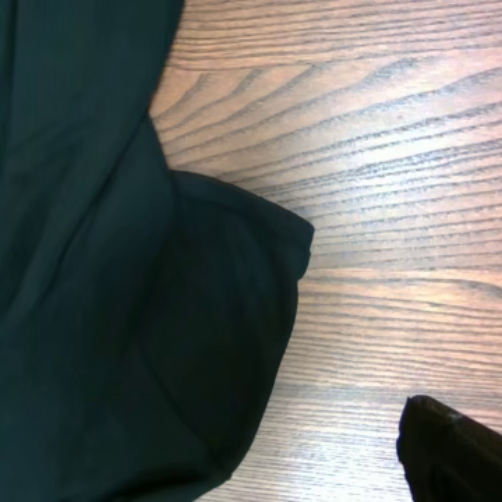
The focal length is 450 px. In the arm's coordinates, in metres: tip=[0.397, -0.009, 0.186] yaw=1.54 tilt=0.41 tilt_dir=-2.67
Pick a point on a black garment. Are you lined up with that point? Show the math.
Black garment: at (56, 276)
Where the gripper would land: (247, 279)
Error right in the image ≈ -0.118 m
Error up in the image ≈ -0.002 m
Image right, in the arm's axes = (cos(yaw), sin(yaw)) = (cos(1.54), sin(1.54)) = (0.031, 1.000)
Image up, in the arm's axes = (-sin(yaw), cos(yaw)) = (-1.000, 0.031)
Move = error right × image right + error up × image up = -0.118 × (0.031, 1.000) + (-0.002) × (-1.000, 0.031) = (-0.002, -0.118) m
New position = tip + move = (0.397, -0.009) + (-0.002, -0.118) = (0.395, -0.127) m
Length of the move = √((-0.002)² + (-0.118)²) = 0.118 m
Lined up (within 0.02 m)? 0.118 ≥ 0.02, so no
